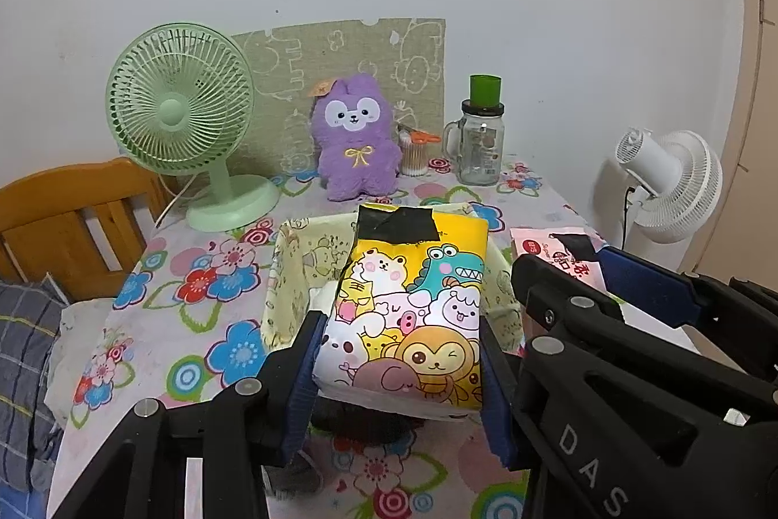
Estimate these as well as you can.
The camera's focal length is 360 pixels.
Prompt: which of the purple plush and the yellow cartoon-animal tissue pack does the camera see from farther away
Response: Seen from the camera, of the purple plush and the yellow cartoon-animal tissue pack the further one is the purple plush.

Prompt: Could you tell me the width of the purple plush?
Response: The purple plush has a width of 12.2 centimetres.

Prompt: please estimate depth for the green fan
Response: The green fan is at a depth of 35.7 centimetres.

